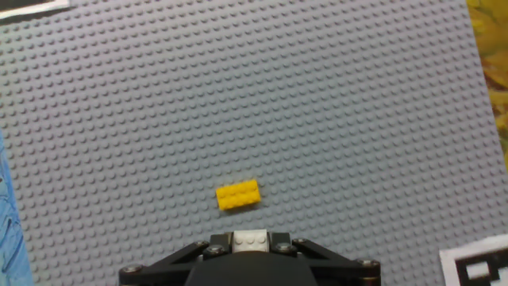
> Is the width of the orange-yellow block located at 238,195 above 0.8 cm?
Yes
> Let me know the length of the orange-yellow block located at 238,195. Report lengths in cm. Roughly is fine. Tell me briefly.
Best guess, 3 cm.
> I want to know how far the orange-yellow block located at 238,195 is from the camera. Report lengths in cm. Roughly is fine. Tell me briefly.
About 27 cm from the camera.
